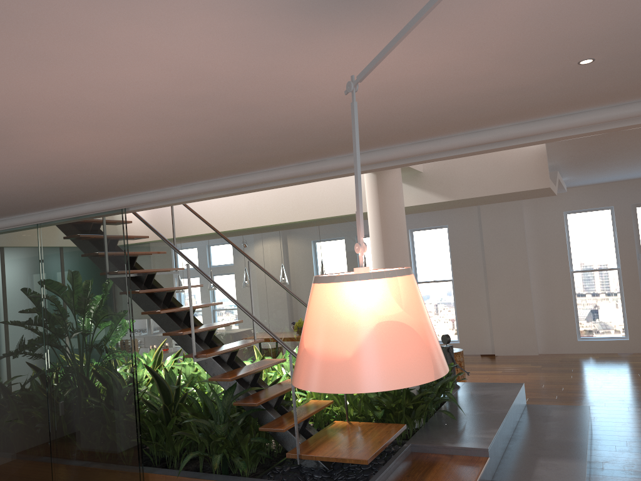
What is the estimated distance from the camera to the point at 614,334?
891 cm

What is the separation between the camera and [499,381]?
24.9 ft

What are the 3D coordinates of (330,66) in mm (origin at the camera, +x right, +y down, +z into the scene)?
(32, -545, 1740)

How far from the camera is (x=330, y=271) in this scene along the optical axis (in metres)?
6.00

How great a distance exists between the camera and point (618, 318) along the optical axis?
8.88 m

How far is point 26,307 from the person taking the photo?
4.47 meters

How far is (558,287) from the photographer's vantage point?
30.2 feet

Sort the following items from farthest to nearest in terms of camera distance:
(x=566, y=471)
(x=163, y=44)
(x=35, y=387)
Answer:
1. (x=35, y=387)
2. (x=566, y=471)
3. (x=163, y=44)

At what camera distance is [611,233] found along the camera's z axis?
8971 mm

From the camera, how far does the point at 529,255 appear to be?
371 inches

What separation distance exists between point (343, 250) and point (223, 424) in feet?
8.38

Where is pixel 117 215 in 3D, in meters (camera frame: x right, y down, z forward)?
(-1.47, -0.18, 4.03)

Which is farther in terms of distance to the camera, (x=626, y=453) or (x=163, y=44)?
(x=626, y=453)

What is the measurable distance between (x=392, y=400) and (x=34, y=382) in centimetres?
285

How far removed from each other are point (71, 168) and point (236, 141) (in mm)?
932

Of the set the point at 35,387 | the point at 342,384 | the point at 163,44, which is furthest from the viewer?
the point at 35,387

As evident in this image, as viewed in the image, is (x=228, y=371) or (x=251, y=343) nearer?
(x=228, y=371)

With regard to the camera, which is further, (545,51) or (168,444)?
(168,444)

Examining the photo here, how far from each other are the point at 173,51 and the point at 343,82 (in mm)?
610

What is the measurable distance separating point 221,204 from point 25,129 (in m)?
4.36

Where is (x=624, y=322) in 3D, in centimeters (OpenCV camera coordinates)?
(483, 130, 883)

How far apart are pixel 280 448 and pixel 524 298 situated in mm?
6233

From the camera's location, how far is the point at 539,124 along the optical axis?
2.65 m
